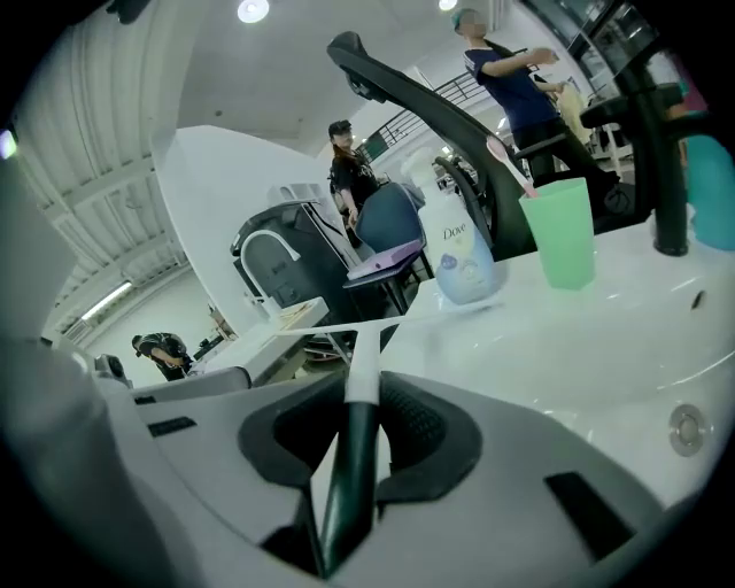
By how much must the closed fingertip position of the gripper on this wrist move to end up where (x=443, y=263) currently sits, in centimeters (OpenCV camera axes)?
(8.9, -8.1, 6.6)

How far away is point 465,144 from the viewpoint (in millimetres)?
220

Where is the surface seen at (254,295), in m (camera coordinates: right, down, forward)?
(-0.789, 0.036, 1.107)

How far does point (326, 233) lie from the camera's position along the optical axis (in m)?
1.130

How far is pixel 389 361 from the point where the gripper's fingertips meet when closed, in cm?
8.5

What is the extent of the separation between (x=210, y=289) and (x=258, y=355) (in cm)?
89.7

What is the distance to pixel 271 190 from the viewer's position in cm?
203.6

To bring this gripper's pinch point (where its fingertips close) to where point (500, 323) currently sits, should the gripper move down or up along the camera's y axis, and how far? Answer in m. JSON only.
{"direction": "up", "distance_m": 0.022}

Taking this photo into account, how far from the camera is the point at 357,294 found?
117.6 centimetres

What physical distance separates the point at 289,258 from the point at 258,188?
2005 millimetres

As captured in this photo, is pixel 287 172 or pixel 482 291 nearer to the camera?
pixel 482 291

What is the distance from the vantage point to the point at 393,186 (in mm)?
893

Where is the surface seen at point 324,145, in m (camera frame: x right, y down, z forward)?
(-1.422, -4.996, 4.856)

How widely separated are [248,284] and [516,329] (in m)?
1.364

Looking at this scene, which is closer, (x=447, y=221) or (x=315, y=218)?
(x=447, y=221)

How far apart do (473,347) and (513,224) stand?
0.792ft

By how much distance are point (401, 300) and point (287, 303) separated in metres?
0.709

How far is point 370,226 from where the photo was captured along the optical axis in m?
1.045

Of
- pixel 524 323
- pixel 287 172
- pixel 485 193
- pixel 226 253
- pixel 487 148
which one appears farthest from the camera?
pixel 287 172

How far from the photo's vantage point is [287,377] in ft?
1.558

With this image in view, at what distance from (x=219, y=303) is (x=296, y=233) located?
26.71 inches

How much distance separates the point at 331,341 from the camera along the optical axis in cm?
58.9

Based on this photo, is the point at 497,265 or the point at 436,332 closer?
the point at 436,332

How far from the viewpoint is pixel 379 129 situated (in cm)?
430.7

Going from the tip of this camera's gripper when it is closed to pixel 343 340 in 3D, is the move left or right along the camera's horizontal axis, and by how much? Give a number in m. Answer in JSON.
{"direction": "left", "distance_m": 0.071}

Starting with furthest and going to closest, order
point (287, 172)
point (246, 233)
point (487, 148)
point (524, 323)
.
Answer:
1. point (287, 172)
2. point (246, 233)
3. point (487, 148)
4. point (524, 323)

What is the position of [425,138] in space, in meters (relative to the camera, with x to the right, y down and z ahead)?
(1.674, -4.282, 3.811)
